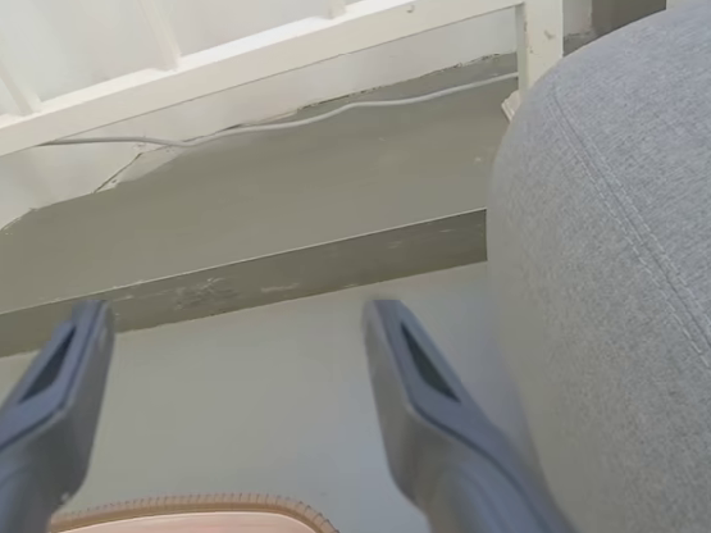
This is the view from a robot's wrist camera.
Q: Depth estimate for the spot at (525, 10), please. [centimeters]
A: About 68.7 cm from the camera.
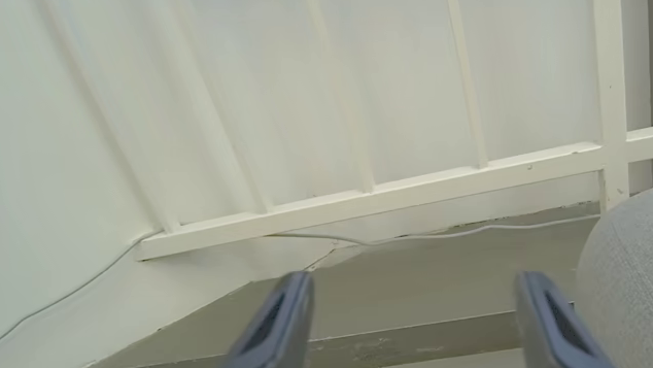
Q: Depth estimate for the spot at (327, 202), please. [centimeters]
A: About 86.5 cm from the camera.
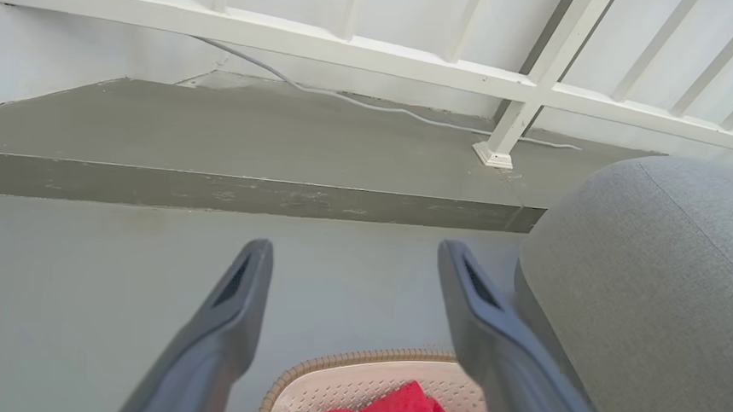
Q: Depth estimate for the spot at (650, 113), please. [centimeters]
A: About 90.2 cm from the camera.
